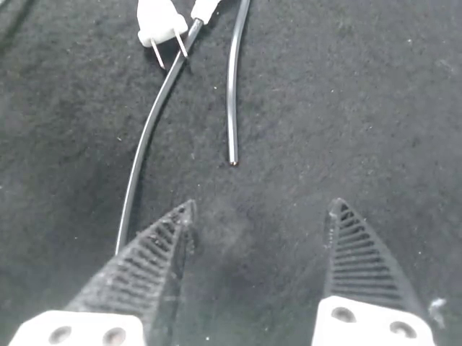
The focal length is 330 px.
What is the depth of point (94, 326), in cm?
7.1
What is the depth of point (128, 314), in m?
0.077
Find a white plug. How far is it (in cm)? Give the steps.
Pixel: (161, 23)
Opposite edges: (138, 34), (180, 34)
Size in the image = 180 − 138 = 42 px
Actual size ≈ 2.0 cm
Distance from the camera = focal length × actual size ÷ size in the image = 330 × 2.0 ÷ 42 = 15.7 cm
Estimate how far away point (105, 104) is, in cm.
16.2
